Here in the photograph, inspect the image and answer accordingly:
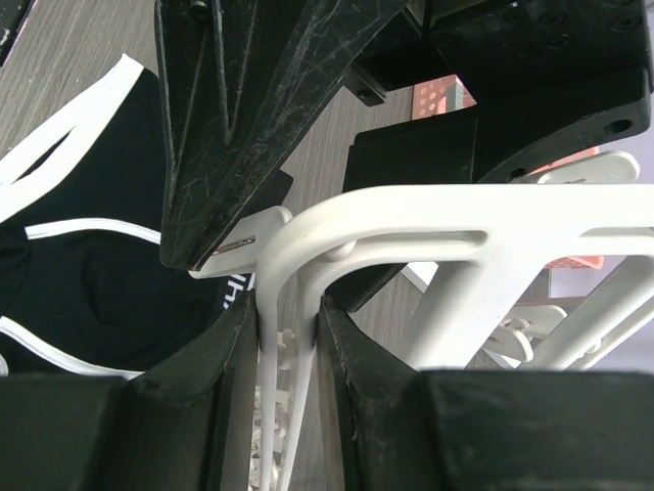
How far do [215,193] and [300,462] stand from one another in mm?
355

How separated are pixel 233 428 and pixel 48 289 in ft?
0.882

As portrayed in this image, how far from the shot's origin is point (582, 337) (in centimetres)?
17.3

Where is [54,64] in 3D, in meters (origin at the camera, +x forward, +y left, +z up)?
(0.326, 0.211, 0.140)

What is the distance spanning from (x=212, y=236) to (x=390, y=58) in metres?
0.098

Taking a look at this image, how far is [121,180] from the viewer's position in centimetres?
33.7

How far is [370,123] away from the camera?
512mm

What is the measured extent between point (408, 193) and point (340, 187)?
0.368m

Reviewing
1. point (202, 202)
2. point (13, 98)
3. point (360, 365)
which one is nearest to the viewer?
point (360, 365)

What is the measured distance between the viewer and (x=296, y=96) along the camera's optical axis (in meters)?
0.099

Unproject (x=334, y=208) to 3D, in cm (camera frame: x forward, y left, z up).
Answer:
(10.5, -0.2, 0.9)

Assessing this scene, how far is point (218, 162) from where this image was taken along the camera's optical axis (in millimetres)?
111

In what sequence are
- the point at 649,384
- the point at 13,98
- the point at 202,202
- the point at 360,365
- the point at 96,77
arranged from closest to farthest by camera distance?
the point at 649,384 < the point at 360,365 < the point at 202,202 < the point at 13,98 < the point at 96,77

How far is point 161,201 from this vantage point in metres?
0.355

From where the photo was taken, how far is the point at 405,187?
4.22 inches

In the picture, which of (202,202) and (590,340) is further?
(590,340)

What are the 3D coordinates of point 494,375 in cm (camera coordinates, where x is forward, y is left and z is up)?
(3.6, -1.3, -1.0)

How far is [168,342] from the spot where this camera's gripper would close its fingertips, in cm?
22.6

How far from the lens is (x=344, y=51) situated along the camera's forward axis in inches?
3.82

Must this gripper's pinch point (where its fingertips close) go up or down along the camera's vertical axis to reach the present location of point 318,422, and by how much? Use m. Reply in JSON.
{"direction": "down", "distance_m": 0.146}

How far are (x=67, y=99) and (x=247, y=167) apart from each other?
30.4 centimetres

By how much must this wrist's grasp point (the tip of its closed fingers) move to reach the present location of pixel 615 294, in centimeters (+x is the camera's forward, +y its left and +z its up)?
(0.7, -11.1, 0.3)

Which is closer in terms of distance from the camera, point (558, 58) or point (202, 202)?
point (202, 202)

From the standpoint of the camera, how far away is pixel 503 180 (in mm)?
155

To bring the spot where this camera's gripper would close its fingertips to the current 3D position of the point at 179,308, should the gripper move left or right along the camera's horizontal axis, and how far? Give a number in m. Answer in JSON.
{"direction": "left", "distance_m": 0.105}

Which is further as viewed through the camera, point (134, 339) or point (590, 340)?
point (134, 339)

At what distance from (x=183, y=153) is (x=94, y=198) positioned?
0.801 ft
